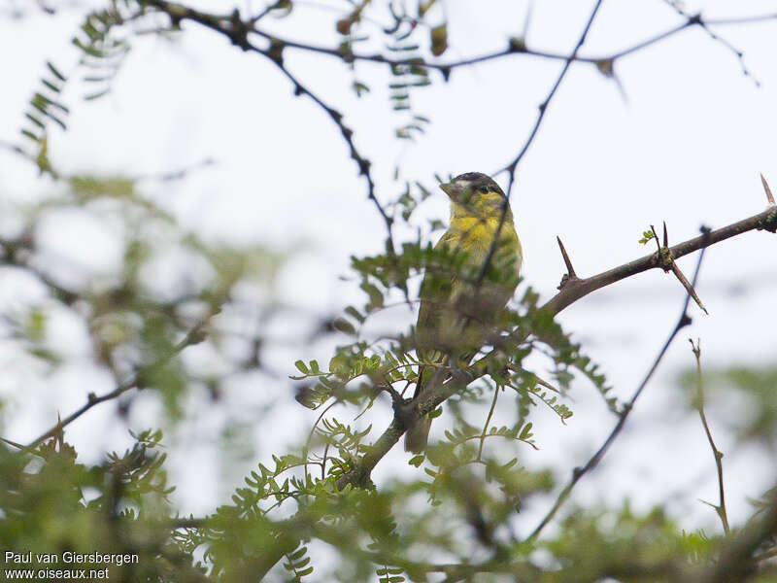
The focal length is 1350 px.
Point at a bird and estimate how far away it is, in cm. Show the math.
Position in the image: (465, 285)
Opposite edges: (417, 452), (492, 180)
Span in the image = √((492 − 417)² + (452 − 180)²) = 282 px
True span ≈ 11.9 cm
Distance from the camera = focal length × true span / span in the image = 1350 × 11.9 / 282 = 57.0 cm
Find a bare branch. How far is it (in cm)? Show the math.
Position in the image: (621, 420)
Opposite edges: (533, 539), (708, 233)
Span in the image = √((708 − 533)² + (539 − 233)²) = 353 px
True span ≈ 13.4 cm
Distance from the camera = focal length × true span / span in the image = 1350 × 13.4 / 353 = 51.2 cm
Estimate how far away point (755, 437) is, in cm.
62.3
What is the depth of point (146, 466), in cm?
53.4
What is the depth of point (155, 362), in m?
0.493
